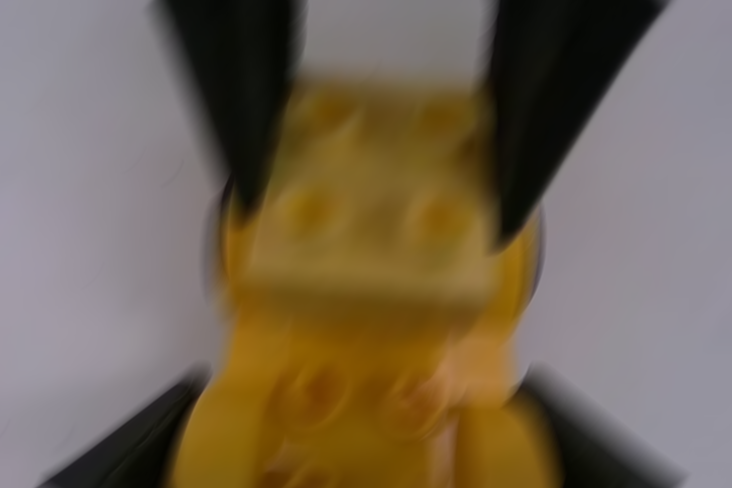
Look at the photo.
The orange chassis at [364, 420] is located 14 mm from the end effector's fingertips.
